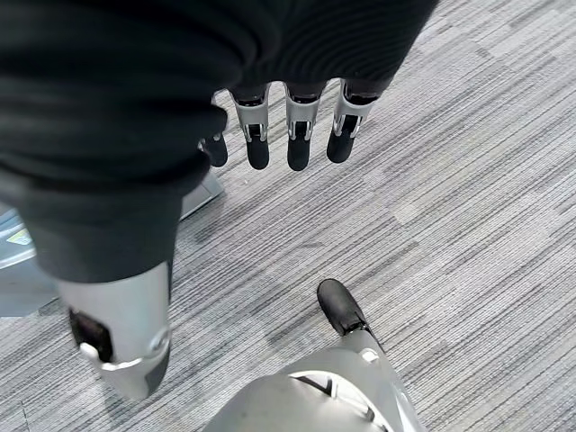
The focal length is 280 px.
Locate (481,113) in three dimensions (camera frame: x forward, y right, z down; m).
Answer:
(0.624, 0.456, -0.253)

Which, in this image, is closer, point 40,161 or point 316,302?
point 40,161

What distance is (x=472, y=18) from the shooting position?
68.7 centimetres

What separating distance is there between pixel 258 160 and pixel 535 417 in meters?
0.674

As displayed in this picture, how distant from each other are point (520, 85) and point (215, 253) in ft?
2.541

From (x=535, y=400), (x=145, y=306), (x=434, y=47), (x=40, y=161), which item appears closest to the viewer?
(x=40, y=161)

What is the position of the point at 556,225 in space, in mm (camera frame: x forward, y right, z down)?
(553, 555, -7)

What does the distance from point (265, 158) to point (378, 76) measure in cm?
10.4

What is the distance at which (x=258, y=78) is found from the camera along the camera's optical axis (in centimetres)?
7.4

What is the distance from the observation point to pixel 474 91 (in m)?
0.638

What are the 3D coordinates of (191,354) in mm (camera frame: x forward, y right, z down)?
(581, -169, 255)

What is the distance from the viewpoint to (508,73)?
63.9 centimetres

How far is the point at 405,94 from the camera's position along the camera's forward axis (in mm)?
660

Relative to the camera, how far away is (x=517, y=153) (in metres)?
0.594

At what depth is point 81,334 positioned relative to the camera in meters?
0.061

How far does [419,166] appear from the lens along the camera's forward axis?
615mm

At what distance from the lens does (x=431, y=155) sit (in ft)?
2.025

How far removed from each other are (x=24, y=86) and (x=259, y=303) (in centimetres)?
57.9

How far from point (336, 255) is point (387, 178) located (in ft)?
0.666

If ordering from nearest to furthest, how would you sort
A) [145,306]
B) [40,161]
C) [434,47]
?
[40,161], [145,306], [434,47]

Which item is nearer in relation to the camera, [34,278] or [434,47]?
[34,278]

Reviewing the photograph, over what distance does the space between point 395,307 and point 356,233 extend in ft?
0.534

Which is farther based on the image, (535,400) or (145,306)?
(535,400)
